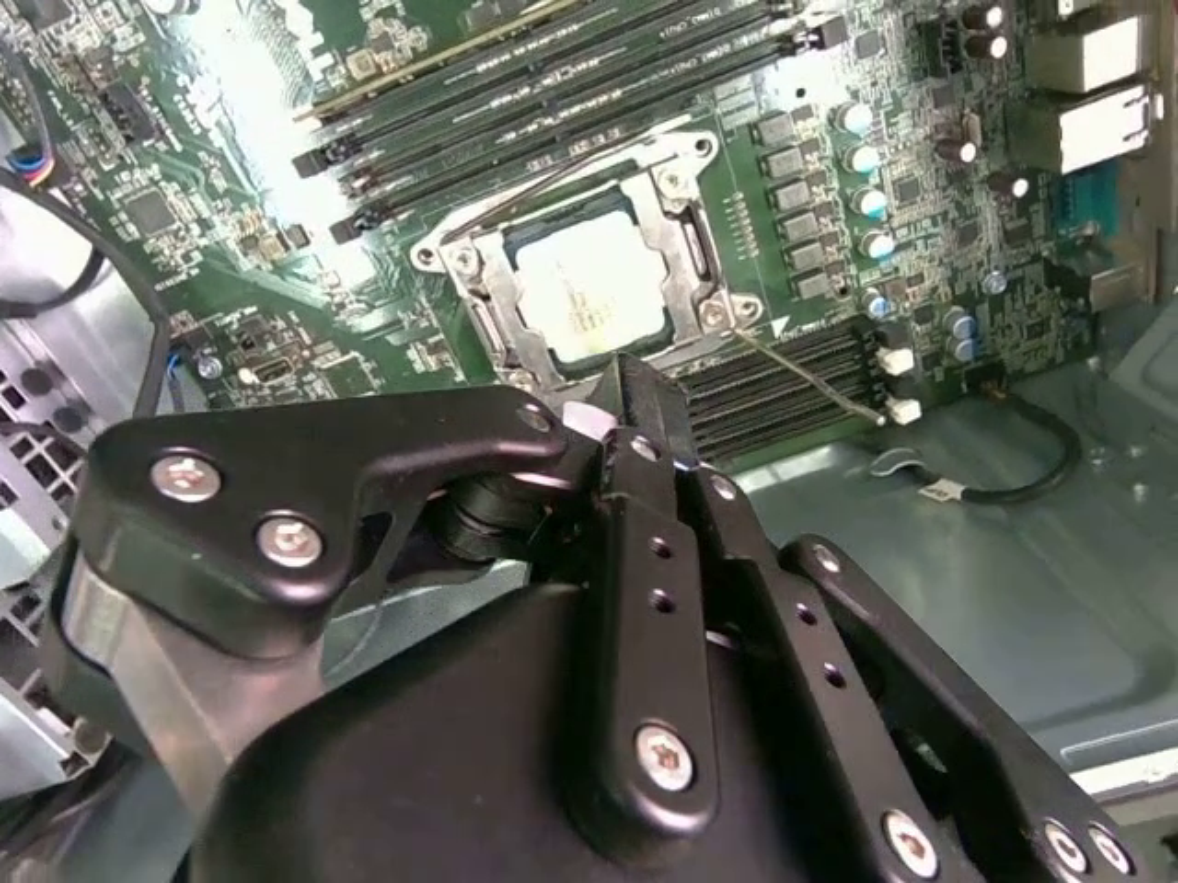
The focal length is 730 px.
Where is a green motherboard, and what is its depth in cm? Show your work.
Position in the image: (370, 197)
Endpoints: (109, 231), (1116, 231)
Span in pixels = 1116 - 109 = 1007 px
Physical span: about 32.4 cm
Distance = focal length * physical span / span in pixels = 730 * 32.4 / 1007 = 23.5 cm
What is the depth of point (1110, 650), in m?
0.178
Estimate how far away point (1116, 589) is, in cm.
19.0
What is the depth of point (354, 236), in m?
0.237
